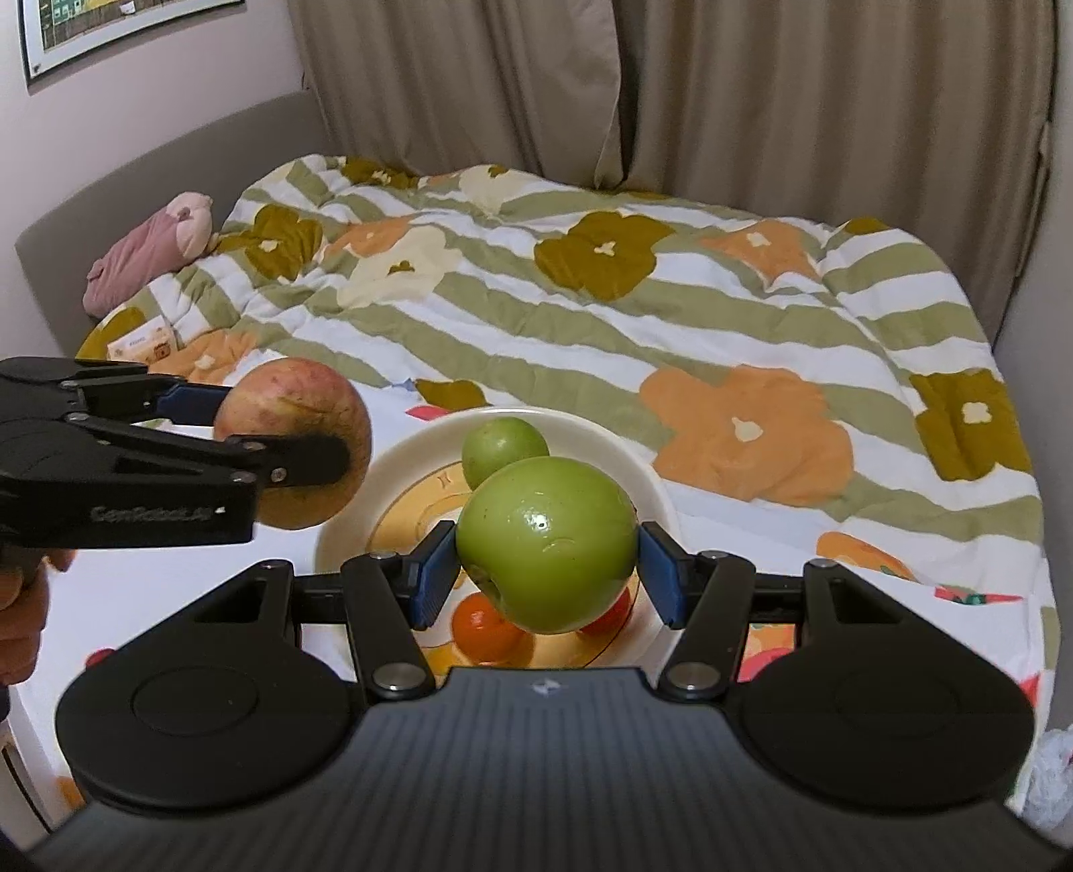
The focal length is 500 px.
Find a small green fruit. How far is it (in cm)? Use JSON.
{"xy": [505, 447], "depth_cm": 28.3}
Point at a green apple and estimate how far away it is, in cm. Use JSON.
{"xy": [547, 544], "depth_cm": 11.6}
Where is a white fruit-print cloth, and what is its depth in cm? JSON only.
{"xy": [872, 557], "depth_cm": 27.1}
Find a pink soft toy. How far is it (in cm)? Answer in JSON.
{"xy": [148, 255], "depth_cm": 84.5}
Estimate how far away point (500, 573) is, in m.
0.118
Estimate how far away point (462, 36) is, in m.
1.035
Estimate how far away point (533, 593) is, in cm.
11.5
